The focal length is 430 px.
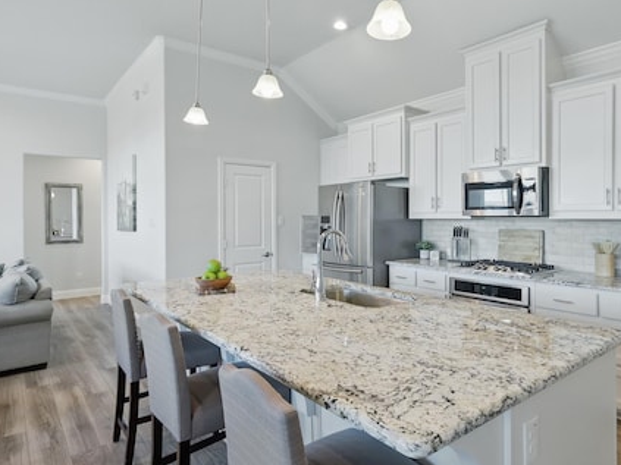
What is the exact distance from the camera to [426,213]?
435 cm

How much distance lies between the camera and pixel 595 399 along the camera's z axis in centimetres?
138

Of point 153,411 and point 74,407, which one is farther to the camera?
point 74,407

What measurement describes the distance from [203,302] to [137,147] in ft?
12.7

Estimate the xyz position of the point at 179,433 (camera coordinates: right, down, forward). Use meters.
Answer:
(-0.48, 0.76, 1.75)

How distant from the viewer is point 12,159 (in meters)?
6.58

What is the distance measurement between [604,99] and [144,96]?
472 centimetres

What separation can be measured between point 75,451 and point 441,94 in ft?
13.9

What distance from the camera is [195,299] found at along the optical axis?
2.39 meters

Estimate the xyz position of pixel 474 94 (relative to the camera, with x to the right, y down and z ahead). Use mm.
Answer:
(1467, -1227, 3613)

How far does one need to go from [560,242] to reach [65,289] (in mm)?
7588

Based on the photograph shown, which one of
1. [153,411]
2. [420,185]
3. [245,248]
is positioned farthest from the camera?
[245,248]

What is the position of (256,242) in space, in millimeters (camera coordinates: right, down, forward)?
(-621, 116, 5334)

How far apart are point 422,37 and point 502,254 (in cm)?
219

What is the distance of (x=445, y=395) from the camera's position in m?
1.02

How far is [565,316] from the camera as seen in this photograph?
285 centimetres

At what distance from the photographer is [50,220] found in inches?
302

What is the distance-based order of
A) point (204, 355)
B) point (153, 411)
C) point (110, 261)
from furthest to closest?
point (110, 261)
point (204, 355)
point (153, 411)

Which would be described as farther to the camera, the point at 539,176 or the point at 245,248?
the point at 245,248

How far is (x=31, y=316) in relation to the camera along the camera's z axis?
13.5 ft

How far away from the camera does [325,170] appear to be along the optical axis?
5774 millimetres

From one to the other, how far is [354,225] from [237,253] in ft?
4.82

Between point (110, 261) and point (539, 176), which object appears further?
point (110, 261)
